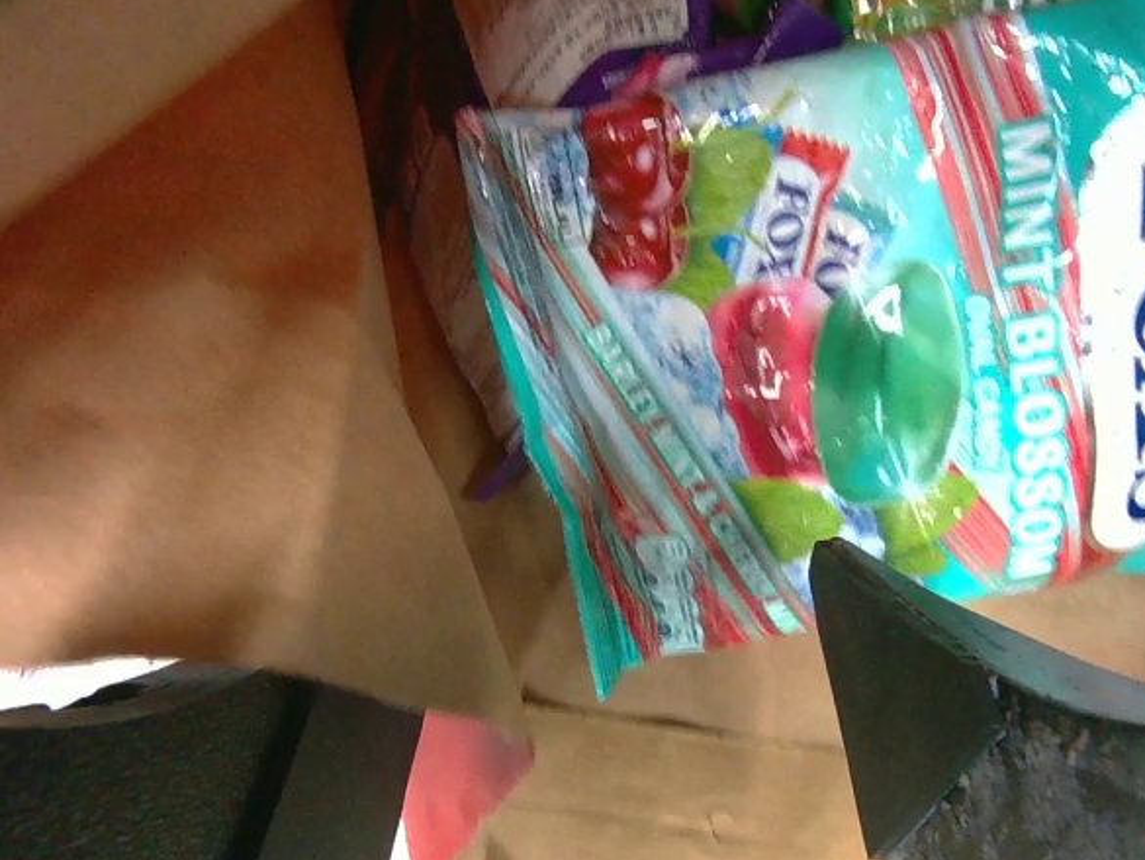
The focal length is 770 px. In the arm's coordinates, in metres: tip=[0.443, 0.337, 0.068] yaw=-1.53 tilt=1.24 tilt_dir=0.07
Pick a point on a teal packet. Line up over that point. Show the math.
Teal packet: at (903, 296)
Where the gripper would land: (639, 588)
Error right in the picture ≈ 0.054 m
Error up in the picture ≈ 0.047 m
Picture right, in the arm's axes = (cos(yaw), sin(yaw)) = (cos(-1.53), sin(-1.53)) = (0.041, -0.999)
Picture up, in the arm's axes = (-sin(yaw), cos(yaw)) = (0.999, 0.041)
Move = error right × picture right + error up × picture up = 0.054 × (0.041, -0.999) + 0.047 × (0.999, 0.041) = (0.049, -0.052) m
New position = tip + move = (0.443, 0.337) + (0.049, -0.052) = (0.492, 0.285) m
Length of the move = √(0.049² + (-0.052)²) = 0.071 m
Lined up already (within 0.02 m)? 0.071 ≥ 0.02, so no
